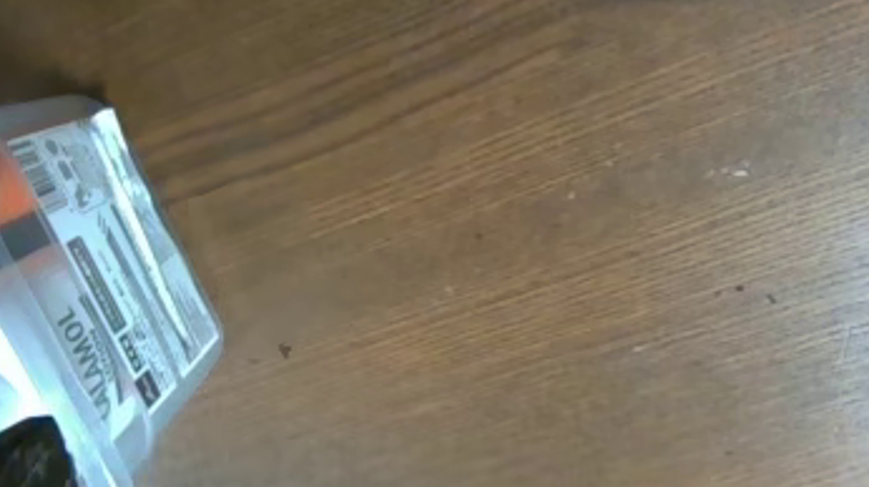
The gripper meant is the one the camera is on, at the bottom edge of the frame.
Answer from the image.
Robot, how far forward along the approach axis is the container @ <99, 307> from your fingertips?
Around 12.8 centimetres
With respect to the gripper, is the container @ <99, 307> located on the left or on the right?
Left
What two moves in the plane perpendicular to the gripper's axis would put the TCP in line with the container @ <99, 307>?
Left by 10.8 centimetres, down by 6.7 centimetres
